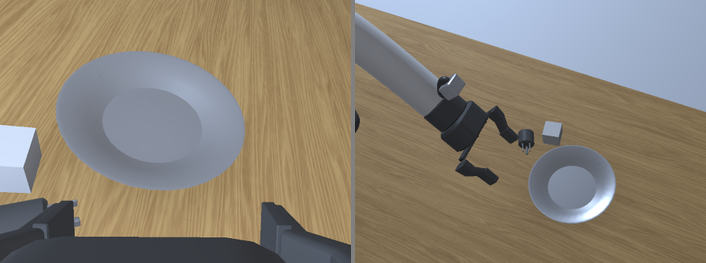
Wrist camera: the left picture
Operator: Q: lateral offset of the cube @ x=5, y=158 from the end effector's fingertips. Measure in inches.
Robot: I'd say 3.8 inches to the left.
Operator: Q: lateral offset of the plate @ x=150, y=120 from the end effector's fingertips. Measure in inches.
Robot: I'd say 0.9 inches to the left.
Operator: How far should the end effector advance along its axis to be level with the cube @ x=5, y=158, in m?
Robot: Roughly 0.037 meters ahead of the tips.
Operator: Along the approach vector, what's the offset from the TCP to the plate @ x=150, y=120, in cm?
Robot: 11.9 centimeters along the approach axis.
